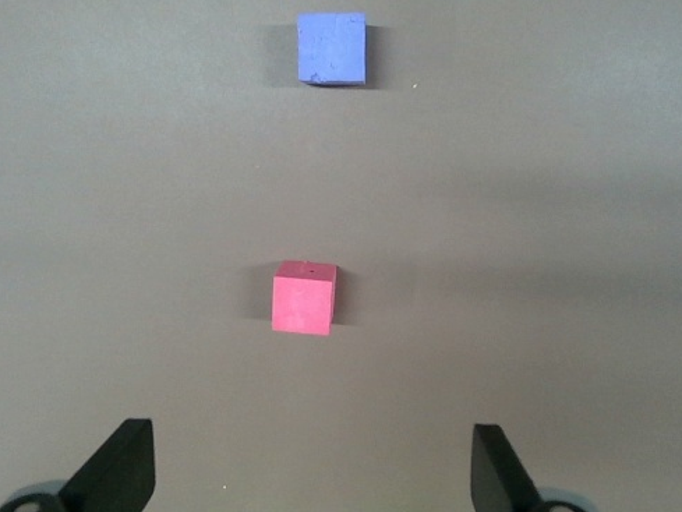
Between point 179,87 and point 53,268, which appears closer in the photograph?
point 179,87

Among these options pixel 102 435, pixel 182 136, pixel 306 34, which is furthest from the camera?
pixel 102 435

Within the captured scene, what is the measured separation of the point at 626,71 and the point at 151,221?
0.522 meters

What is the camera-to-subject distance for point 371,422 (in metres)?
0.649

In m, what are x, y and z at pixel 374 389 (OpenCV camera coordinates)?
(0.040, 0.158, 0.638)

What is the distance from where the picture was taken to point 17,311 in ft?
2.092

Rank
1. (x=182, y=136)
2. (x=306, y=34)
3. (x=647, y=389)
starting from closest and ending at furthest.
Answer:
(x=306, y=34) < (x=182, y=136) < (x=647, y=389)

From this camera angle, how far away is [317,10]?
53.3 cm

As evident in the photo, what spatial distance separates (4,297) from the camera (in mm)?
634

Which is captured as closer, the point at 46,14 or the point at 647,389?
the point at 46,14

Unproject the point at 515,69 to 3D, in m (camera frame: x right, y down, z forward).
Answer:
(0.175, -0.188, 0.537)

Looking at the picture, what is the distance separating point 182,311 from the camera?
0.626 meters

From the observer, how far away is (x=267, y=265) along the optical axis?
0.605 m

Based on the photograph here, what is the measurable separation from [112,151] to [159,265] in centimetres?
13.4

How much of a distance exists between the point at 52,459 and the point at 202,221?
379 millimetres

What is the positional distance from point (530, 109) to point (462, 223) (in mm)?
136

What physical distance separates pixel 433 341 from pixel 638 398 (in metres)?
0.250

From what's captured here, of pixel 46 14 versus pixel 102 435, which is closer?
pixel 46 14

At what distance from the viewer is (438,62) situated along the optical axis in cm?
54.0

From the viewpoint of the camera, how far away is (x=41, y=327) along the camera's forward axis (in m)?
0.641

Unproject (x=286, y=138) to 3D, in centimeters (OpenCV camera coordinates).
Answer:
(-5.7, -12.3, 56.8)

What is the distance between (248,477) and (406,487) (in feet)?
0.647

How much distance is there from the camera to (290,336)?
626mm
